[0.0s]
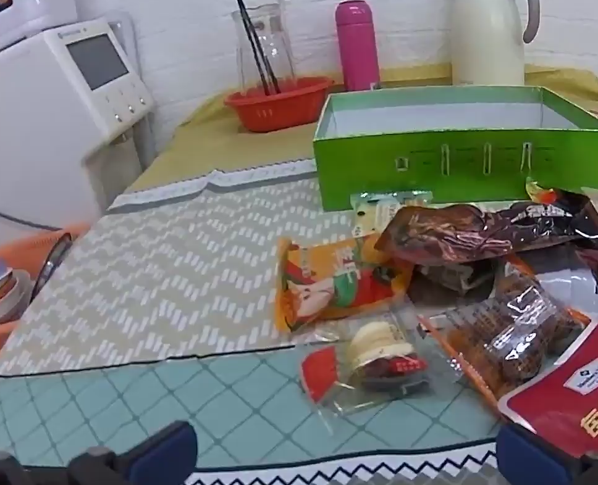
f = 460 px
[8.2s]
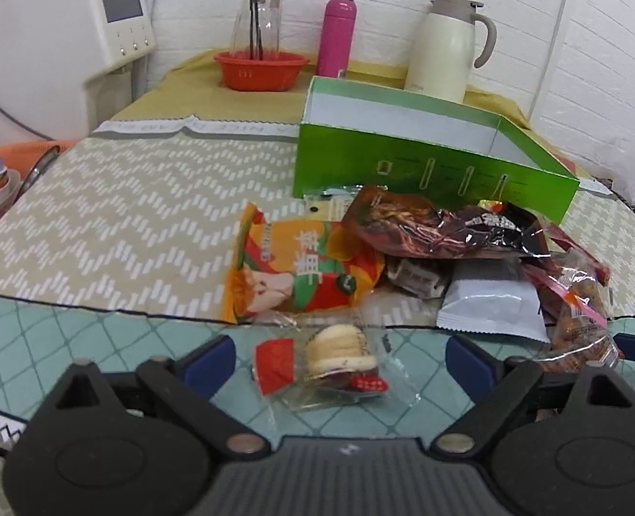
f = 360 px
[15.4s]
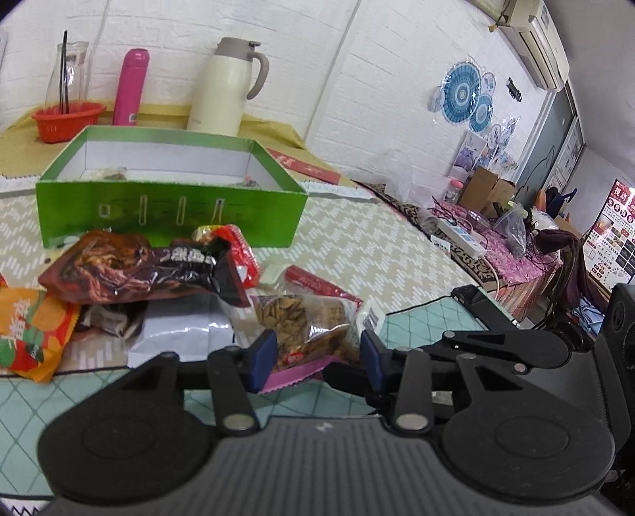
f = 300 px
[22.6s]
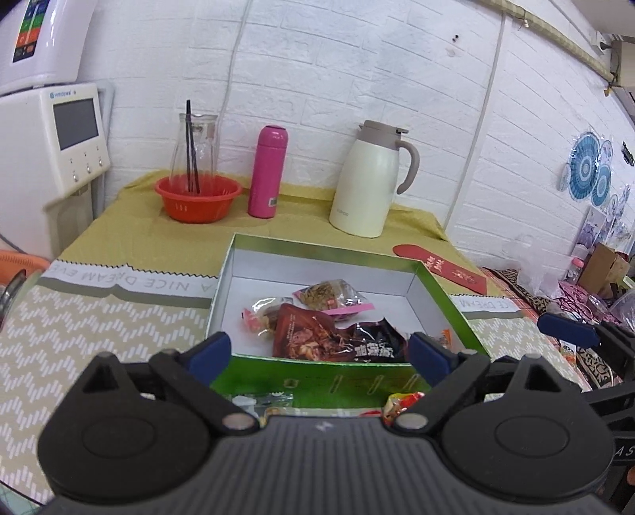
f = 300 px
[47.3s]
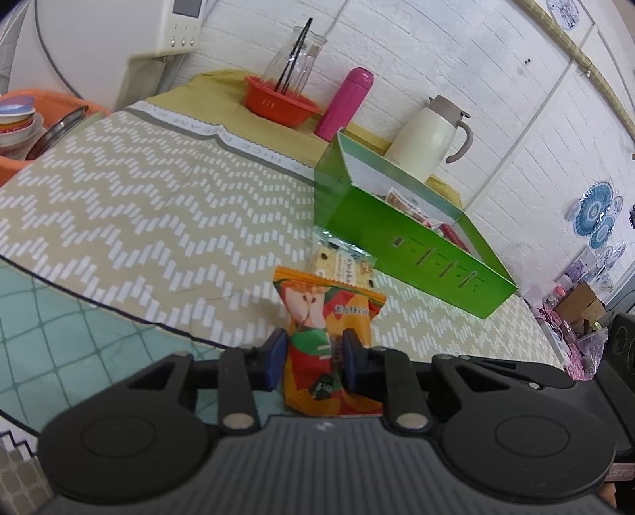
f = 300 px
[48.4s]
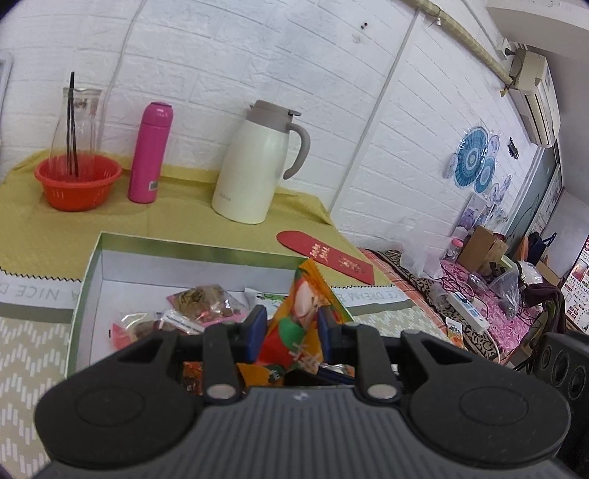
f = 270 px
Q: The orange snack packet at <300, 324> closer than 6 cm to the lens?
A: nope
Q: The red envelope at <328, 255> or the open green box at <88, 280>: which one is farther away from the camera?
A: red envelope
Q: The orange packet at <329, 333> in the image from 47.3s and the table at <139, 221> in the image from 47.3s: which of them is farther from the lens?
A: table
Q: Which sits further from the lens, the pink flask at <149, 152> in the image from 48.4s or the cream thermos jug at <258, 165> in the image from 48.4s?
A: cream thermos jug
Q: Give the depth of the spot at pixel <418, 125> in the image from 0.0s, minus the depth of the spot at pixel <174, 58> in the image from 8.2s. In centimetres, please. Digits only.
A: -13.5
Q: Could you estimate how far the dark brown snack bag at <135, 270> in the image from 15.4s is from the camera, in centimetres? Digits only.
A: 16.8
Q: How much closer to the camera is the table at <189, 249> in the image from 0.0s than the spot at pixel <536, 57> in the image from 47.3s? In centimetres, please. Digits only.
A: 16.8
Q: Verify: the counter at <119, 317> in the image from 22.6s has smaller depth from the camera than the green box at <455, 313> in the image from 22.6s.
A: yep
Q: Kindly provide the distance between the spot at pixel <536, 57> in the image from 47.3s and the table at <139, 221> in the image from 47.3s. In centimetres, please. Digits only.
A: 106.3
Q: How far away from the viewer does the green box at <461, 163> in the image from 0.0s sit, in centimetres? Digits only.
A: 37.0
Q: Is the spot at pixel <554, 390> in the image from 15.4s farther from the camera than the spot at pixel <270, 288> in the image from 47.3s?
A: nope
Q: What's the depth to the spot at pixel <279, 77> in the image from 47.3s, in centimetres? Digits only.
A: 51.4
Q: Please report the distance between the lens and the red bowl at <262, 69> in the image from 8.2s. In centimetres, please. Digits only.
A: 54.9
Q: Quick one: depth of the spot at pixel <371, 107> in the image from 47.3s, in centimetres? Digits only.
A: 69.2
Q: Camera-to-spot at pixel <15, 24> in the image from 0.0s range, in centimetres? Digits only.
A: 58.3
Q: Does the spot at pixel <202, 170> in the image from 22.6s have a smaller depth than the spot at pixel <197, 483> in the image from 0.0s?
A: nope
